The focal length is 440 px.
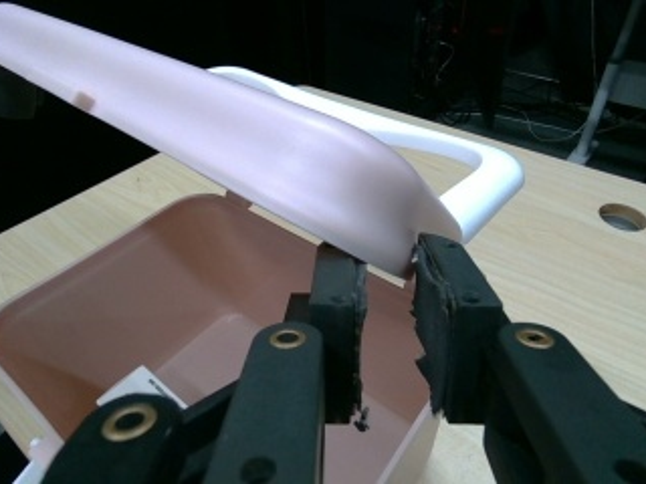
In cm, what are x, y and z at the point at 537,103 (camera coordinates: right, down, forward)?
(101.7, -65.4, 200.8)

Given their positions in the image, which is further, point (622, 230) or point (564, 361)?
point (622, 230)

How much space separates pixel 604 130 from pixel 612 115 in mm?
74

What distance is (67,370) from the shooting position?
0.28 m

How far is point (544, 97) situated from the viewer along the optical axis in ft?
6.66

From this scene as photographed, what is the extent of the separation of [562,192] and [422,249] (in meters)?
0.48

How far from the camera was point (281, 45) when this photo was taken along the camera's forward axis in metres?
1.61

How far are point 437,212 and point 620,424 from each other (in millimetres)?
65

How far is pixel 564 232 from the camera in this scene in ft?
1.48

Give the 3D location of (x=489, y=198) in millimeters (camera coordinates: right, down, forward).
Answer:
(64, -17, 165)

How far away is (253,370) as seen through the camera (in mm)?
63

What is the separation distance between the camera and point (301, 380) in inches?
2.38

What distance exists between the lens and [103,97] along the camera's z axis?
12.5cm

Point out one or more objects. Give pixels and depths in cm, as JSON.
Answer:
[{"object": "box", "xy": [172, 283], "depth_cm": 32.7}]

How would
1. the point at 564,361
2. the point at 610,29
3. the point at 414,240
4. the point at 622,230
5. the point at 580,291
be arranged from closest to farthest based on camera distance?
the point at 564,361, the point at 414,240, the point at 580,291, the point at 622,230, the point at 610,29

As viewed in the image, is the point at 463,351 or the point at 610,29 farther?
the point at 610,29

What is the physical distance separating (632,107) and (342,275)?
208.8 cm

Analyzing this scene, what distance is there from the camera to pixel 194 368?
0.35 meters
